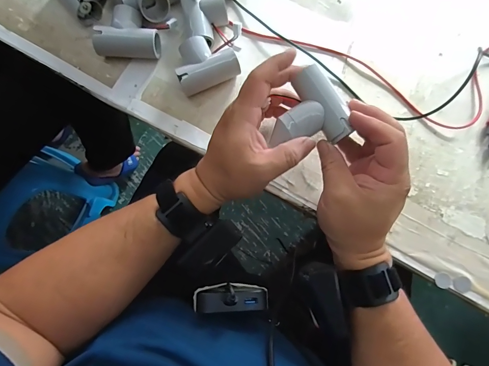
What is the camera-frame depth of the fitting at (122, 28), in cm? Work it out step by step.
Edge pixels: (92, 37), (160, 37)
Actual size parallel to the image plane ≈ 8.4 cm
Size in pixels = 160 − 92 = 68 px
Focal length ≈ 310 px
Depth = focal length × actual size / size in pixels = 310 × 8.4 / 68 = 38.3 cm
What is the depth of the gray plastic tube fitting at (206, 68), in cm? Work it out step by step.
Edge pixels: (175, 73), (232, 49)
Actual size parallel to the image plane ≈ 7.5 cm
Size in pixels = √((232 − 175)² + (73 − 49)²) = 62 px
Depth = focal length × actual size / size in pixels = 310 × 7.5 / 62 = 37.5 cm
